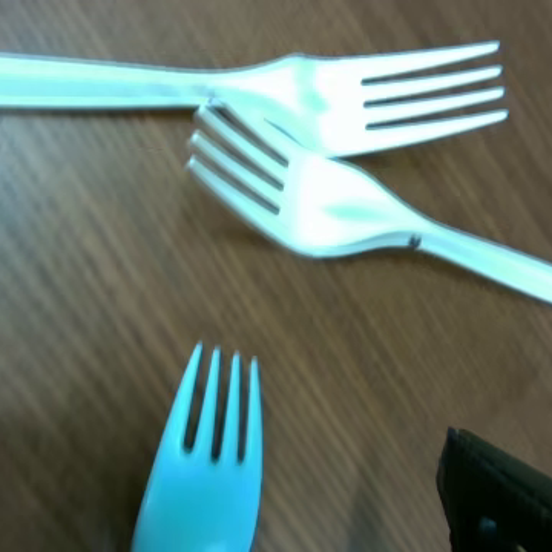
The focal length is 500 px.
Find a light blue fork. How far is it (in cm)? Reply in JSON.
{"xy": [200, 511], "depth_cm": 10.1}
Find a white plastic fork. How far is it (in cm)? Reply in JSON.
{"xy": [325, 98], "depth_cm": 13.1}
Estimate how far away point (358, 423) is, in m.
0.13
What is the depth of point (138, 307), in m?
0.12
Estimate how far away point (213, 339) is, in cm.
12.0
